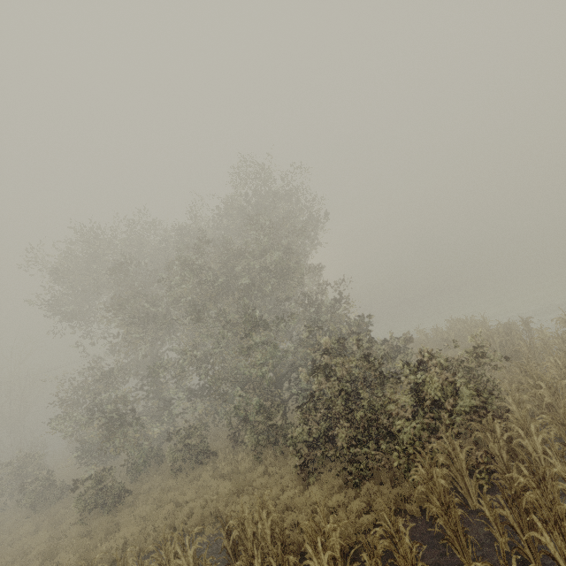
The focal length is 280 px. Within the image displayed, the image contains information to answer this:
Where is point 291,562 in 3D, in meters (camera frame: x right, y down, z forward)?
(0.18, 5.83, 5.90)

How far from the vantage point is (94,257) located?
18.7 meters

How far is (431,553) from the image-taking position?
6371 millimetres

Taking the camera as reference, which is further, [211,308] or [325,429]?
[211,308]

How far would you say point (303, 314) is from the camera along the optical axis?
53.2 feet

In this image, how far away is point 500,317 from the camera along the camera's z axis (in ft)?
87.1

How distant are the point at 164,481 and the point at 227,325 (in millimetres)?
9544

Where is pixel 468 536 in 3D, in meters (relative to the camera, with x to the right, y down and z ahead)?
(3.71, 5.08, 5.67)

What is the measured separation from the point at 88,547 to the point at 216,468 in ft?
18.3

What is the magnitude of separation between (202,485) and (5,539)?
1069cm

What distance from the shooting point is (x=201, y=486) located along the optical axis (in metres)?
13.2

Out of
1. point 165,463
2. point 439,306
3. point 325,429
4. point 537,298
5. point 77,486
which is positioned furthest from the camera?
point 439,306

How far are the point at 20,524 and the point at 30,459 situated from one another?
685 cm

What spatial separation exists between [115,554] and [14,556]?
413 inches

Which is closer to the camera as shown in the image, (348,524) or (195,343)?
(348,524)

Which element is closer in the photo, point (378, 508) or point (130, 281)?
point (378, 508)

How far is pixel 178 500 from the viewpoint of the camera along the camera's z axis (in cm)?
1266

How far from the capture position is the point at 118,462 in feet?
70.0

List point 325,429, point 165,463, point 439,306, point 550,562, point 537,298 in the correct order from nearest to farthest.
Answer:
point 550,562, point 325,429, point 165,463, point 537,298, point 439,306

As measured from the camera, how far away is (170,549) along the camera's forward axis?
314 inches

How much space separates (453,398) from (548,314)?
21.0 m
